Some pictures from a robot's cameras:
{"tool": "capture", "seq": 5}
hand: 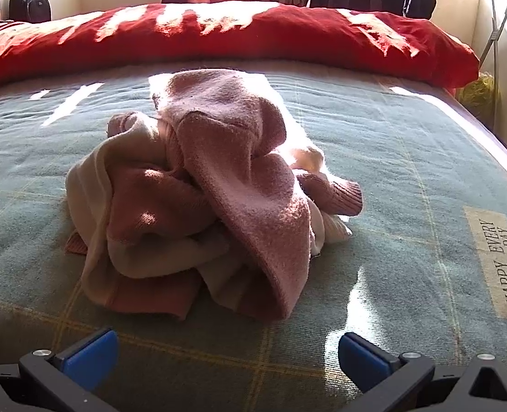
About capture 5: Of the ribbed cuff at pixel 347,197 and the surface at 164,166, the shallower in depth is the surface at 164,166.
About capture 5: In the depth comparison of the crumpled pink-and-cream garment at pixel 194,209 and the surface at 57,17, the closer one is the crumpled pink-and-cream garment at pixel 194,209.
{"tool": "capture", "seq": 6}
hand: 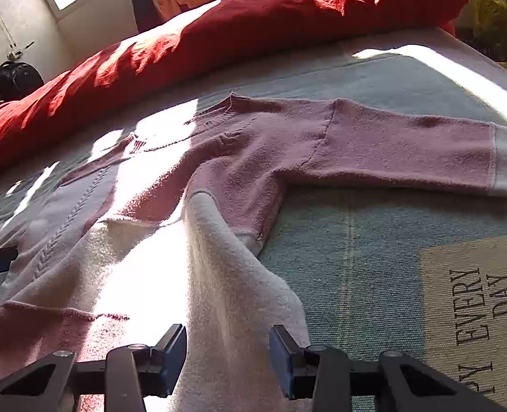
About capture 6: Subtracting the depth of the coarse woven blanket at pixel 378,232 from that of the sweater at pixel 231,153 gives 131 mm.
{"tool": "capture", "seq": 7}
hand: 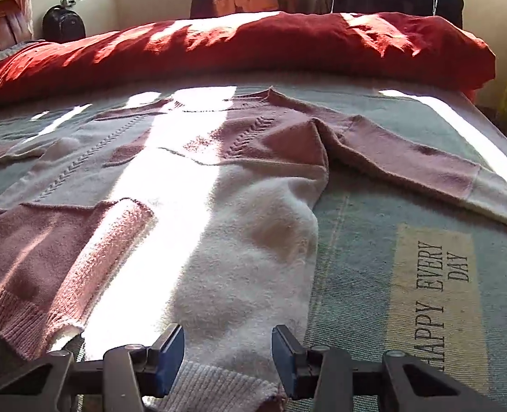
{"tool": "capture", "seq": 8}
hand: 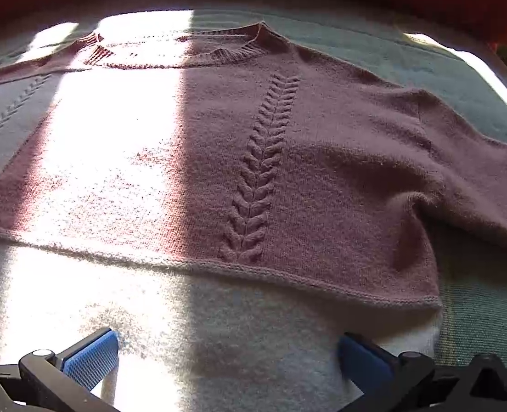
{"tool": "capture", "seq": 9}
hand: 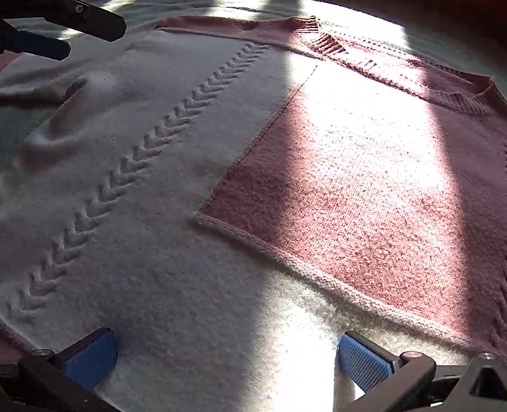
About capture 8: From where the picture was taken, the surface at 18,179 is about 189 mm away.
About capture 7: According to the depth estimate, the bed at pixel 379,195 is 320 mm from the camera.
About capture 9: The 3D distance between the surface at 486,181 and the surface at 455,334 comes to 117 mm.
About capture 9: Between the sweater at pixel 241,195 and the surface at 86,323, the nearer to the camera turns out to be the surface at 86,323.
